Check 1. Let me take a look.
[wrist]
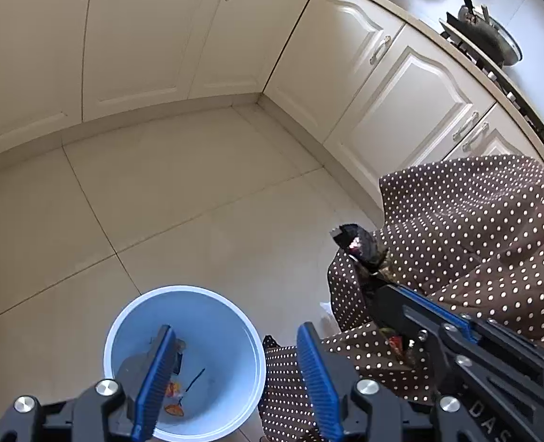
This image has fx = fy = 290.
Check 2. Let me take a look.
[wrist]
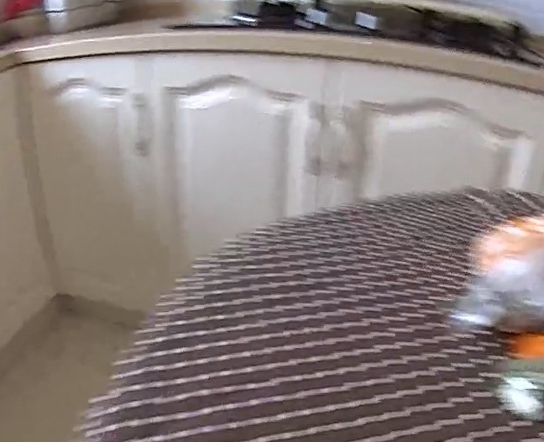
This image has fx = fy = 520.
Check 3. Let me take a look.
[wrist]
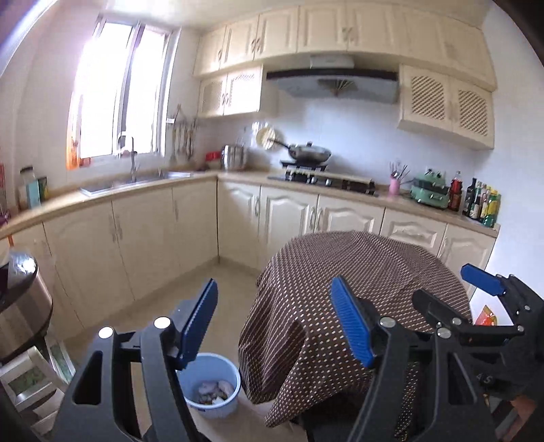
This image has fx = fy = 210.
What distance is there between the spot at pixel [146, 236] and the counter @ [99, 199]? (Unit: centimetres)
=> 39.4
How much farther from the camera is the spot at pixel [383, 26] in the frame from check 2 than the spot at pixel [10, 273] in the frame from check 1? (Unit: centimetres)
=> 45.8
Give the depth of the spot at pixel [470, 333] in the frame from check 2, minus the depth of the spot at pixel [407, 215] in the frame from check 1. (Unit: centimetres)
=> -18.5
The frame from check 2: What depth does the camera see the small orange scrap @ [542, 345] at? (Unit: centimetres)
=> 25.2
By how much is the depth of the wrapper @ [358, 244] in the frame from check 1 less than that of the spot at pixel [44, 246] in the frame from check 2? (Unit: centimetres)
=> 122.9
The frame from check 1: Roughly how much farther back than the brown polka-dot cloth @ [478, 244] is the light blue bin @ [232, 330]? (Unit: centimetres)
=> 21.5
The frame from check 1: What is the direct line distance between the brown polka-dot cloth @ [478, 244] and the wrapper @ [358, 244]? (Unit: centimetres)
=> 20.0
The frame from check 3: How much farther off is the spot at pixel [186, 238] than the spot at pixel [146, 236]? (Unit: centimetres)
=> 31.5
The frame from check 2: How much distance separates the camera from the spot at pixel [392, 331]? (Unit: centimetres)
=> 28.1
